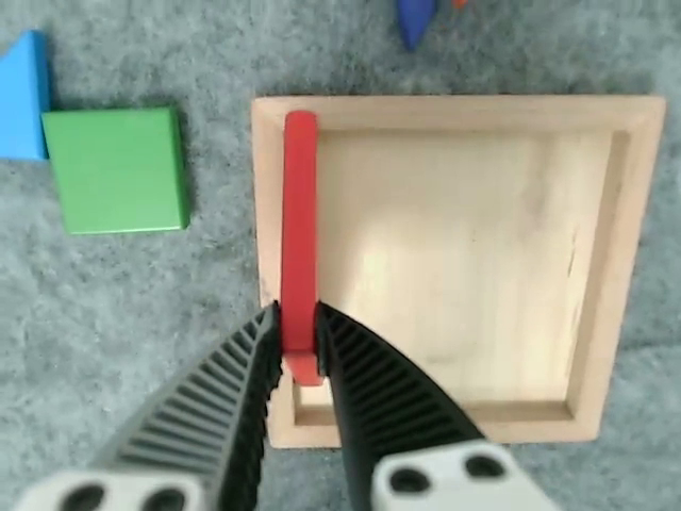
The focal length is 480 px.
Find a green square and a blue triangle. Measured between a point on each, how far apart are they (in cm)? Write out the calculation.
Green square: at (119, 168), depth ≈ 12.6 cm
Blue triangle: at (27, 96), depth ≈ 12.2 cm
Gap across the image ≈ 2.8 cm
Depth gap = 12.6 − 12.2 = 0.4 cm
Distance = √(gap across the image² + depth gap²) = √(2.8² + 0.4²) = 2.8 cm
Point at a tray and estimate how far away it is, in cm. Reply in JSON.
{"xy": [630, 266], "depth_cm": 14.4}
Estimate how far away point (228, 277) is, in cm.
15.2
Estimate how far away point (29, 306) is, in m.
0.151
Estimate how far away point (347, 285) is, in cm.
14.6
